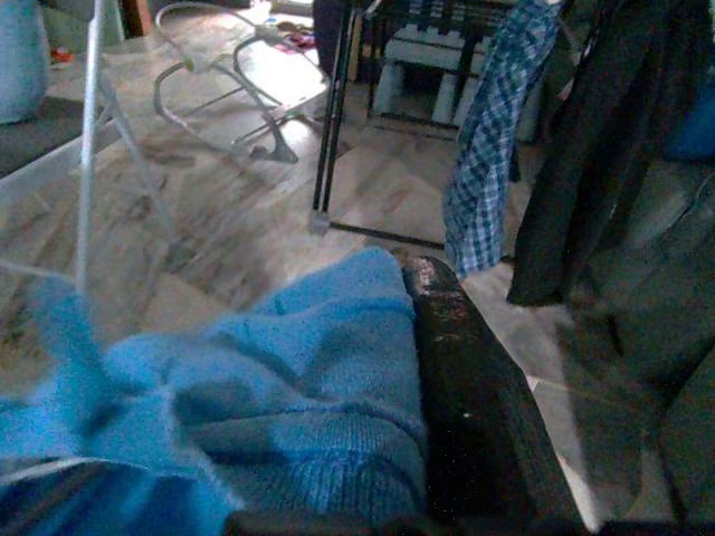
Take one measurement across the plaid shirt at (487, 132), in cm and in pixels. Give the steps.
Physical size ≈ 9.1 cm
Endpoints: (462, 126), (516, 140)
Size in pixels = sqrt((516 - 462)^2 + (140 - 126)^2) = 56 px
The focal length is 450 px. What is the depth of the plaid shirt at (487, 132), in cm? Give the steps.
Distance = focal length * physical size / size in pixels = 450 * 9.1 / 56 = 73.1 cm
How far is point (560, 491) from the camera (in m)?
0.065
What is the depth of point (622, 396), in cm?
97.2
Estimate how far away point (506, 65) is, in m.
0.660
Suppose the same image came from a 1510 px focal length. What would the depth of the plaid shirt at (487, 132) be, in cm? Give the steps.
Distance = focal length * physical size / size in pixels = 1510 * 9.1 / 56 = 245.4 cm
